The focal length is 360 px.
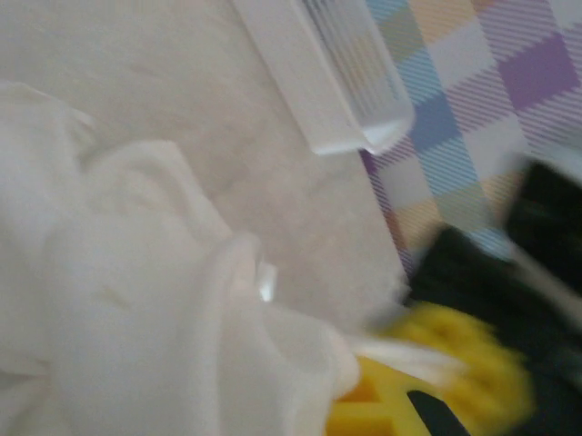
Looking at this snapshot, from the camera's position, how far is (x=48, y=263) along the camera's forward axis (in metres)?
0.23

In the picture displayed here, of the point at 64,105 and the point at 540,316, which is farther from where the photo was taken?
the point at 64,105

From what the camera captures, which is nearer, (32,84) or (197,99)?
(32,84)

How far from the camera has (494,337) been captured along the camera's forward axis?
0.407ft

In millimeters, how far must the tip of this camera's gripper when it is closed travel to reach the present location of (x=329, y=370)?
23

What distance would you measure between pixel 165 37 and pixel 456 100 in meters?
0.49

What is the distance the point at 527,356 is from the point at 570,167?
63mm

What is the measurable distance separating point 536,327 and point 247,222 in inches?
12.78

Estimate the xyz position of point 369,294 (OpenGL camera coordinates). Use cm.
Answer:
(13.3, -12.0, -56.5)

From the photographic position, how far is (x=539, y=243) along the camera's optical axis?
4.98 inches

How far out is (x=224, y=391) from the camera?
0.238 feet

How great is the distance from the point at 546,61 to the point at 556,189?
23.09 inches

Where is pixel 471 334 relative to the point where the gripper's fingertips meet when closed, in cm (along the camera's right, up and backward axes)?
(6.4, -0.5, -3.2)

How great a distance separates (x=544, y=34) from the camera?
54.0 centimetres

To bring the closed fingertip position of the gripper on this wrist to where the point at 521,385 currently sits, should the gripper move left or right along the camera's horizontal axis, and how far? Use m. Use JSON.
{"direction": "right", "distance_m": 0.074}

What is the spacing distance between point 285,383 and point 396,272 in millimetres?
621

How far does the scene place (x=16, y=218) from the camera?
9.44 inches

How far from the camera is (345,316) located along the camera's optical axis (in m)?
0.50

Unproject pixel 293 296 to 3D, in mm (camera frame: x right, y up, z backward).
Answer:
(9, -95, -439)

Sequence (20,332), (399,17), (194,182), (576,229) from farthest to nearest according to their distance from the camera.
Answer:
(399,17) → (194,182) → (20,332) → (576,229)

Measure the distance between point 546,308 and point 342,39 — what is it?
641 mm

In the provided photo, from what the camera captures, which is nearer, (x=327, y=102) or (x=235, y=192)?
(x=235, y=192)

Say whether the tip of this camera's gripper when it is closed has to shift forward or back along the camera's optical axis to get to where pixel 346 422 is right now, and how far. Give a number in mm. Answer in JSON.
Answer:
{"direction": "back", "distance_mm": 34}

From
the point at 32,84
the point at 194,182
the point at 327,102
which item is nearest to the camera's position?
the point at 32,84

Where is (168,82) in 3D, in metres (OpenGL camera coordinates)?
(-0.129, 0.151, -0.392)

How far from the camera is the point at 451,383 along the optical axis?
0.12m

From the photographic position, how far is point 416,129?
682 mm
